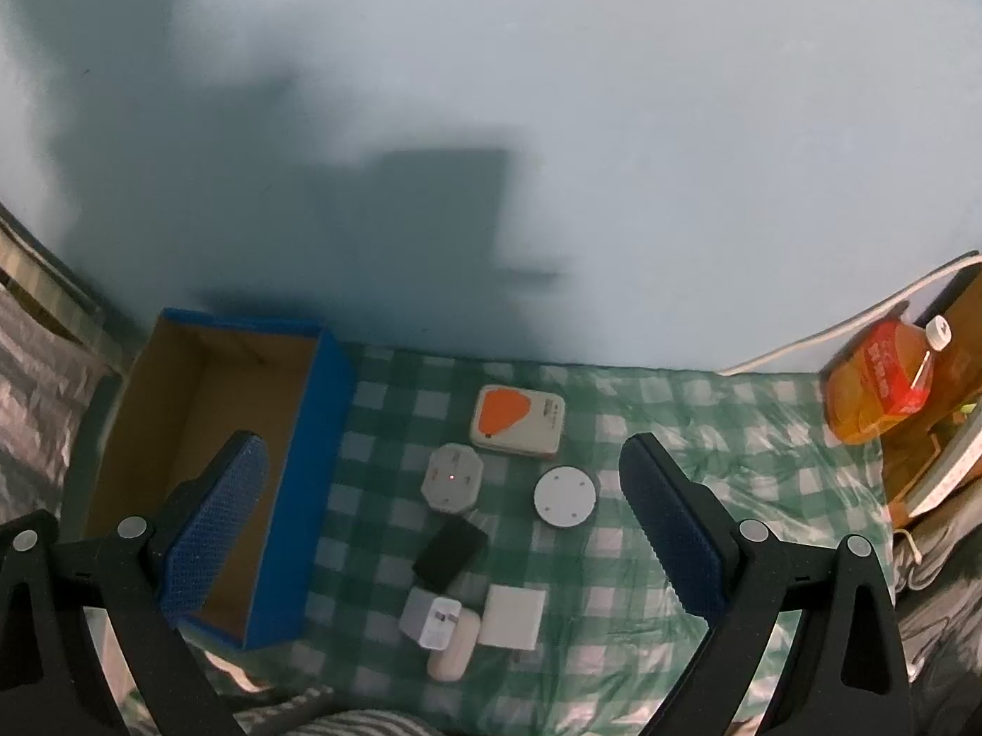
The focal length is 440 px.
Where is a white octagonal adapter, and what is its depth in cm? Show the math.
Pixel: (453, 479)
Endpoints: (425, 471), (481, 486)
Size in pixels = √((481 − 425)² + (486 − 471)²) = 58 px
Actual size ≈ 5.7 cm
Depth = focal length × actual size ÷ size in pixels = 440 × 5.7 ÷ 58 = 43.2 cm
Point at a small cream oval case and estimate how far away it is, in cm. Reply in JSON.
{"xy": [455, 645], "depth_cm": 30.4}
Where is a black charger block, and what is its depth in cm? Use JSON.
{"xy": [450, 556], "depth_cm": 35.0}
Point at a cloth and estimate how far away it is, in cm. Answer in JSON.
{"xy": [731, 425], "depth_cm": 42.0}
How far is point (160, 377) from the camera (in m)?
0.44
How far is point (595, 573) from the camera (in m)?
0.36
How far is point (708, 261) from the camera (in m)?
0.31
